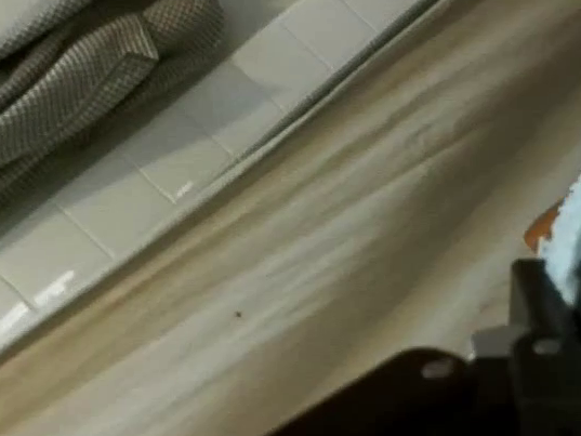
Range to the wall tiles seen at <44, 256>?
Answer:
Close to 115.2 centimetres.
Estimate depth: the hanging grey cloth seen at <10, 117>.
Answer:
I'd estimate 108.7 centimetres.
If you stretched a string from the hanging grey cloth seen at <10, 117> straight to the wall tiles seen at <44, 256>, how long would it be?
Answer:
Around 19.6 centimetres.
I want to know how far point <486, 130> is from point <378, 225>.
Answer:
My estimate is 23.0 centimetres.
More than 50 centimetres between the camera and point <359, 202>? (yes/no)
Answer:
yes
